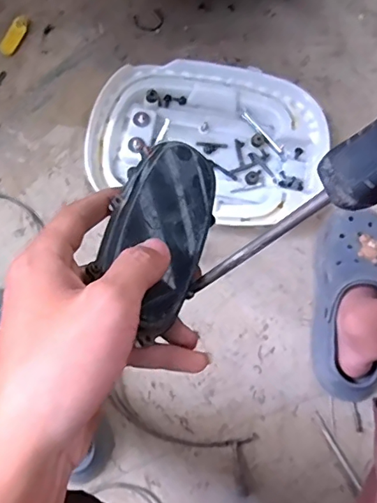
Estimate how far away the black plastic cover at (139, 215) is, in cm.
27.2
